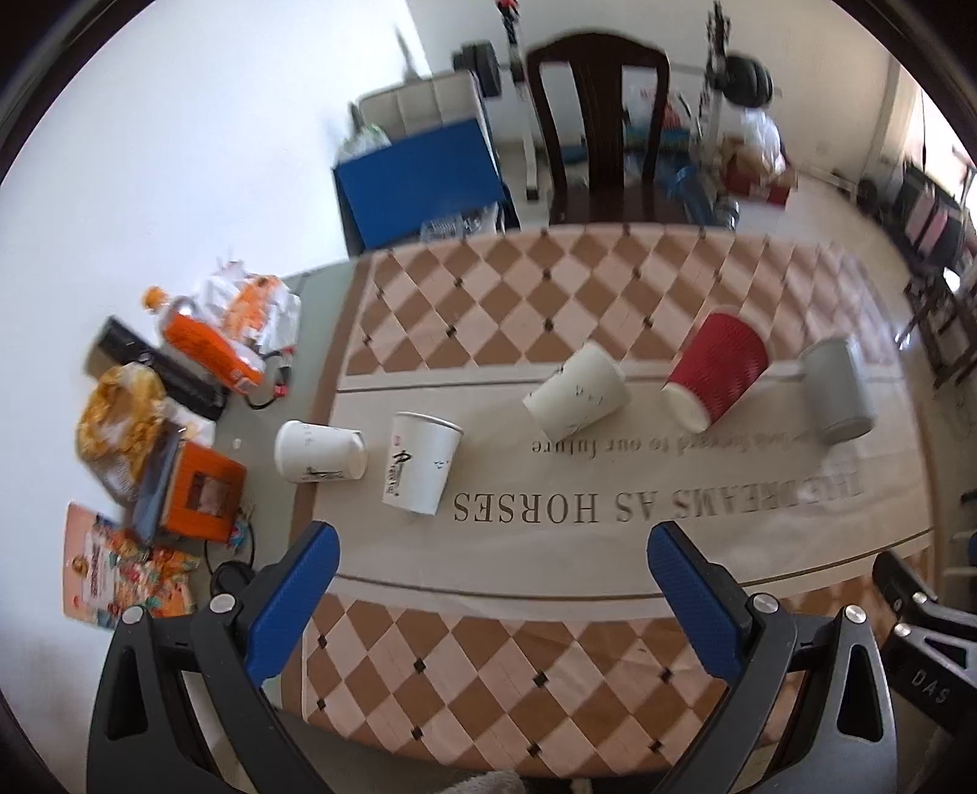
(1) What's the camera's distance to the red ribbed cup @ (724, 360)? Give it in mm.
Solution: Roughly 313 mm.
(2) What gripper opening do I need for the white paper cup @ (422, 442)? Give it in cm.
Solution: Close to 6.1 cm.
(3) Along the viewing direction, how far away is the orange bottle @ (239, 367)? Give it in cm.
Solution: Around 46.9 cm.
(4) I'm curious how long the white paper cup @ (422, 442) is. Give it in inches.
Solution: 3.6 in or so.
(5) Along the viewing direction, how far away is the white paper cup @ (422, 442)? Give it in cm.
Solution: Depth: 35.2 cm.
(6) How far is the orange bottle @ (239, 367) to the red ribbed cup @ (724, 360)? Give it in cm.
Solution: About 62.6 cm apart.
